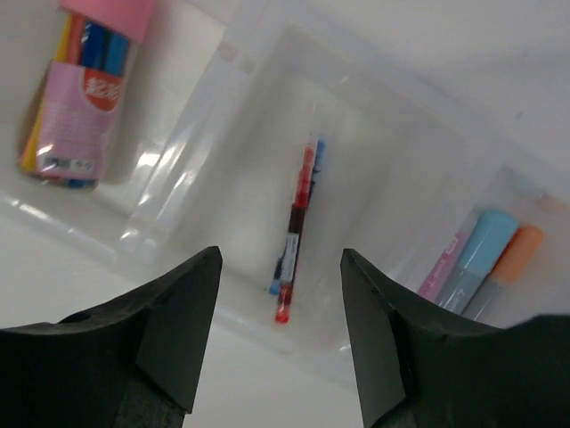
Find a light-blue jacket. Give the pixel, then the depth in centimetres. This photo doesn't show any light-blue jacket.
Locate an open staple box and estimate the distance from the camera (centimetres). No open staple box in view, so I can't say.
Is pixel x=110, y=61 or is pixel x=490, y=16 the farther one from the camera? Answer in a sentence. I'd go with pixel x=490, y=16.
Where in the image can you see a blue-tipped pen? x=277, y=283
